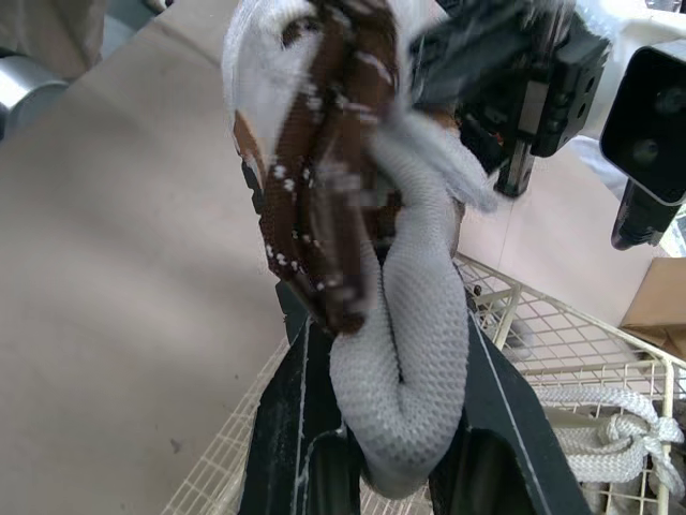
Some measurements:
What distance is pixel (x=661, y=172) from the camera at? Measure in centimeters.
Approximately 14.1 cm
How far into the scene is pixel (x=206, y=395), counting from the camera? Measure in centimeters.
Approximately 25.8 cm
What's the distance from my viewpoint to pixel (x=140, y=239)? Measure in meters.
Approximately 0.262 m
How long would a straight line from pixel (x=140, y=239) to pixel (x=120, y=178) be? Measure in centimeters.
Approximately 4.2 cm
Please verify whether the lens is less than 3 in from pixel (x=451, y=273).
Yes
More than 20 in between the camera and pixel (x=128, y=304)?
No
